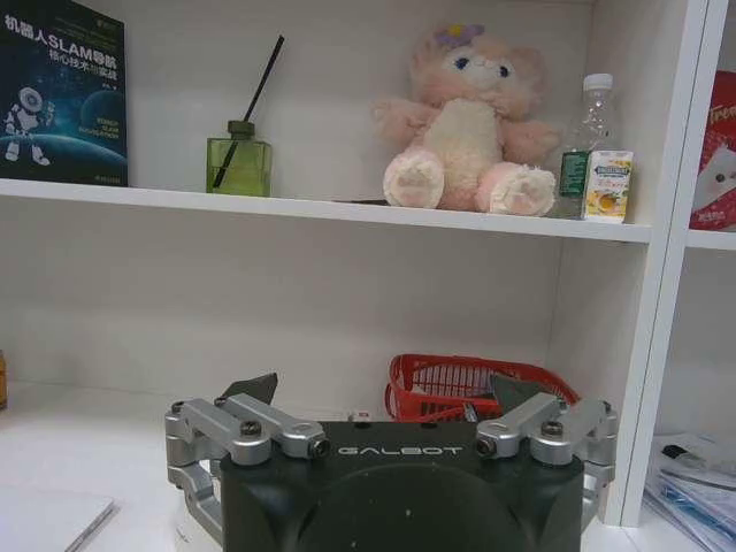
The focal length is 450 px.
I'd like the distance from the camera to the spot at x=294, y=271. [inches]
About 28.3 inches
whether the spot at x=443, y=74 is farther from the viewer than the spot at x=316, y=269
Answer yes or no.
No
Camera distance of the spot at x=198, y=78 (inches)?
About 26.9 inches
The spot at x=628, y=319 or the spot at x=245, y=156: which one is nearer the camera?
The spot at x=628, y=319
